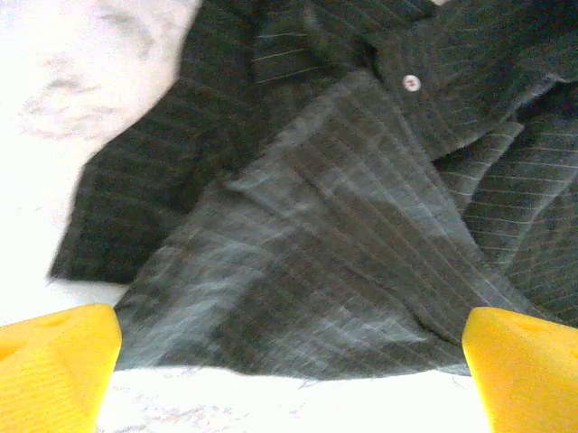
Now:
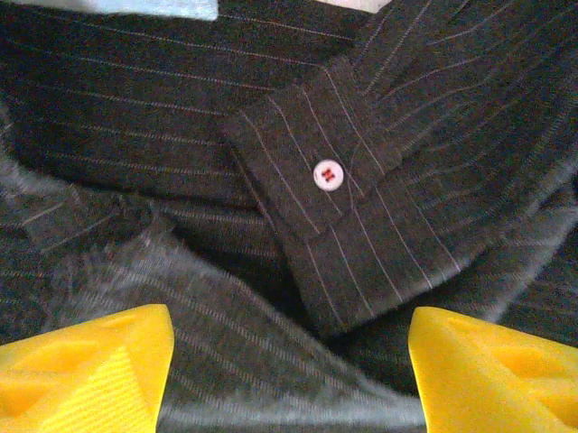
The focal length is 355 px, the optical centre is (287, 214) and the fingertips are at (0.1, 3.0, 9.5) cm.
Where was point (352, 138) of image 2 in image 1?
[425, 66]
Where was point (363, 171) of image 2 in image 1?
[428, 85]
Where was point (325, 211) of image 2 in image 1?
[409, 101]
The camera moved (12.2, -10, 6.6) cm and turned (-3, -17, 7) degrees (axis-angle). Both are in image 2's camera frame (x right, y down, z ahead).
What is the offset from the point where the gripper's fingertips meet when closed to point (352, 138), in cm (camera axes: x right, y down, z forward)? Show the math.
Same point in image 1: (425, 66)
Lens distortion: small
Without the rotation = (425, 66) rotated by (3, 17, -7) degrees = (546, -12)
Parallax in x = 546 - 352 = 194 px
Pixels from centre = 546 - 287 = 259 px
Depth = (focal length × move right - pixels from centre × move ahead) / parallax = (355 × 12.2 - 259 × 6.6) / 194 = (4331 - 1709.4) / 194 = 2621.6 / 194 = 13.5 cm
Right of the camera = (x - centre x) × depth / focal length = (352 - 287) × 13.5 / 355 = 2.5 cm
Down from the camera = (y - centre y) × depth / focal length = (138 - 214) × 13.5 / 355 = -2.9 cm
From the fingertips = (right, down, depth) - fingertips = (2.5, -2.9, 13.5) - (0.1, 3.0, 9.5) = (2.4, -5.9, 4.0) cm
Would the fingertips close on that exact spot? no
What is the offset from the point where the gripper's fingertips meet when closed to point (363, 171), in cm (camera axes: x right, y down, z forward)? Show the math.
Same point in image 1: (428, 85)
Lens distortion: small
Without the rotation = (428, 85) rotated by (3, 17, -7) degrees = (553, 10)
Parallax in x = 553 - 363 = 190 px
Pixels from centre = 553 - 287 = 266 px
Depth = (focal length × move right - pixels from centre × move ahead) / parallax = (355 × 12.2 - 266 × 6.6) / 190 = (4331 - 1755.6) / 190 = 2575.4 / 190 = 13.6 cm
Right of the camera = (x - centre x) × depth / focal length = (363 - 287) × 13.6 / 355 = 2.9 cm
Down from the camera = (y - centre y) × depth / focal length = (171 - 214) × 13.6 / 355 = -1.6 cm
From the fingertips = (right, down, depth) - fingertips = (2.9, -1.6, 13.6) - (0.1, 3.0, 9.5) = (2.8, -4.6, 4.1) cm
Would the fingertips close on that exact spot? no
